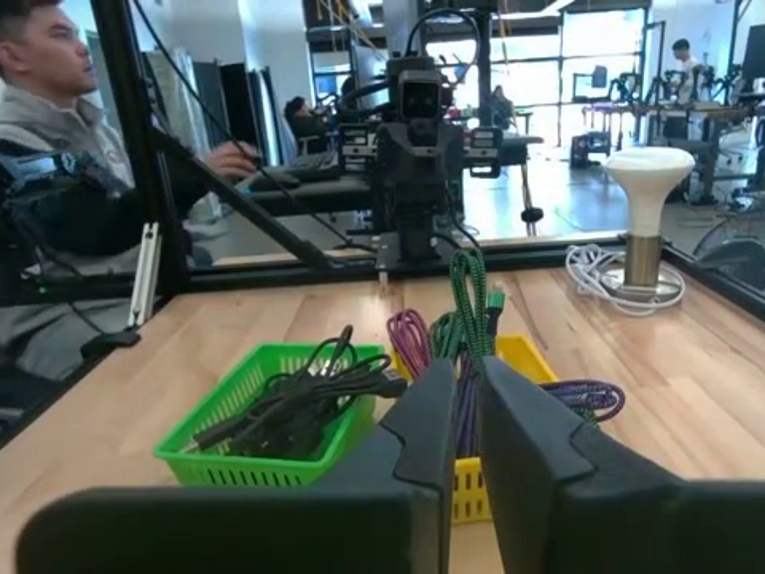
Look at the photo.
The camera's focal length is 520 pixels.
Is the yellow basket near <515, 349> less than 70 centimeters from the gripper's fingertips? Yes
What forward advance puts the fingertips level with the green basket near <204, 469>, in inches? About 5.9 inches
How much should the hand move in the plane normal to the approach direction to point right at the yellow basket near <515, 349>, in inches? 2.6 inches to the right / 5.3 inches down
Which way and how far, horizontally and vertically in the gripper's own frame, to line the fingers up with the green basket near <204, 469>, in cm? 13.6 centimeters to the left / 14.9 centimeters down
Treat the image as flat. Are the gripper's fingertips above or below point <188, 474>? Above
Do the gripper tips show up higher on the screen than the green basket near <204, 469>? Yes
